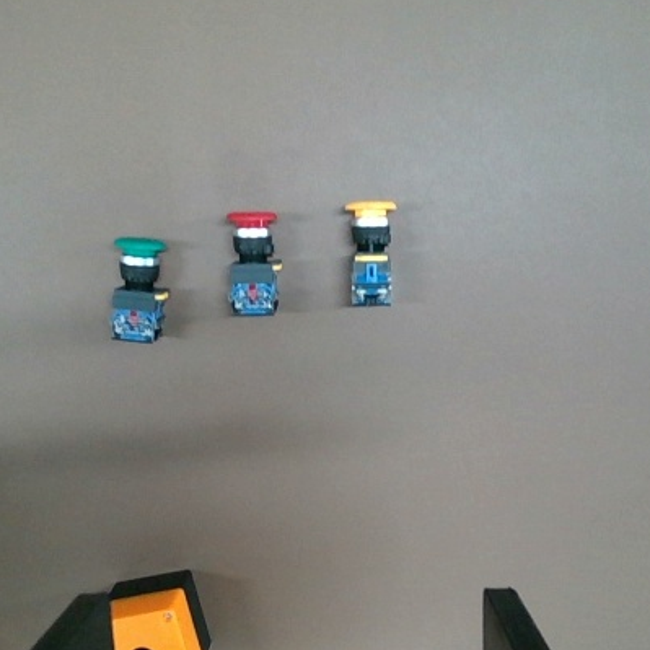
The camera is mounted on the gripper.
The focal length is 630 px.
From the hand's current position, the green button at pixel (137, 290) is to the left.
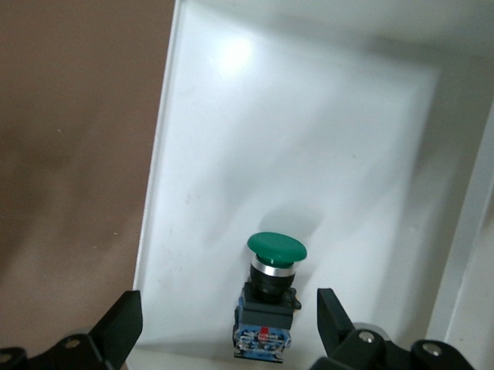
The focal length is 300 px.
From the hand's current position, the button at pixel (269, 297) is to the right.
